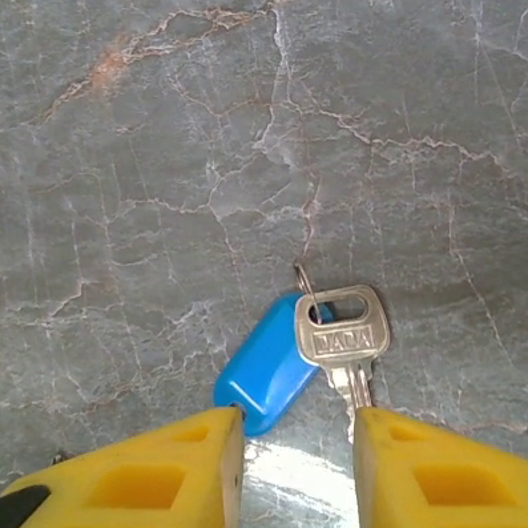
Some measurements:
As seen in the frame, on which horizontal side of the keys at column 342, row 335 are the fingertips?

Left

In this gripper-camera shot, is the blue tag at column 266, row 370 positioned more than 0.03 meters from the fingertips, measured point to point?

Yes

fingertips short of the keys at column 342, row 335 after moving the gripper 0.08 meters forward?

No

